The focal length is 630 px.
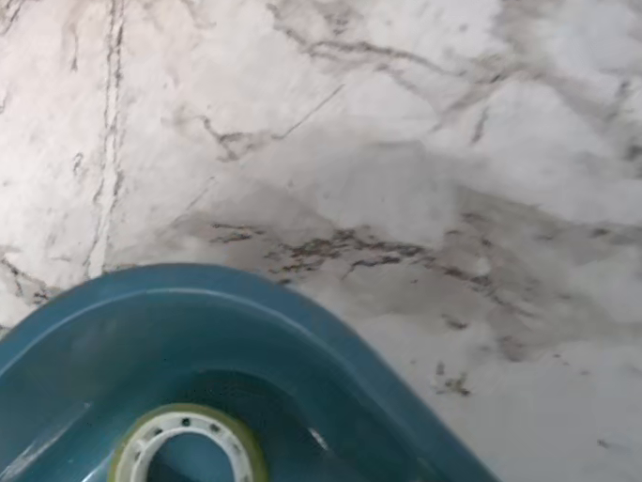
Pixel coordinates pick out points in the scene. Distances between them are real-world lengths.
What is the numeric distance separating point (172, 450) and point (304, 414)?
3.7 centimetres

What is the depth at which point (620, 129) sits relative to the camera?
0.19 metres

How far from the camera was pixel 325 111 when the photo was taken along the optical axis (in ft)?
0.65

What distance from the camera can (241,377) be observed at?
0.540 feet

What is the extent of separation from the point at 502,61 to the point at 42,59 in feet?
0.46

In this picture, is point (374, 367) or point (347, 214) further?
point (347, 214)

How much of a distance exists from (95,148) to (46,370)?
0.307ft

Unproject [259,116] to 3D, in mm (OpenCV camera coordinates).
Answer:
(-20, -34, 197)

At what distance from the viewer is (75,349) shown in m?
0.12

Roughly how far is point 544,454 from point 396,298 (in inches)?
2.10

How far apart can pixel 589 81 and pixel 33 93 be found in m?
0.17

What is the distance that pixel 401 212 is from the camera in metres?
0.19

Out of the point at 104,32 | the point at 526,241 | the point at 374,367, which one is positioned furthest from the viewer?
the point at 104,32

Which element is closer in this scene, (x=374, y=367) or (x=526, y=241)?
(x=374, y=367)

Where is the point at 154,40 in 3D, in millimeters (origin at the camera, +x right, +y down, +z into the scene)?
(-54, -58, 205)

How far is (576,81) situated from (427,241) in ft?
0.19

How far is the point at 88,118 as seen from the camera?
0.20m

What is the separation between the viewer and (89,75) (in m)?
0.20

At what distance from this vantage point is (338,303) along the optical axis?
0.595ft

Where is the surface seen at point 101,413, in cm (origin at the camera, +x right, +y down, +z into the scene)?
(-5.8, 4.2, 15.6)

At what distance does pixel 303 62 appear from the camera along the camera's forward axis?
0.661 feet

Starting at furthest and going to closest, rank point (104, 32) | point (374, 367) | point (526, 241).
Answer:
point (104, 32)
point (526, 241)
point (374, 367)
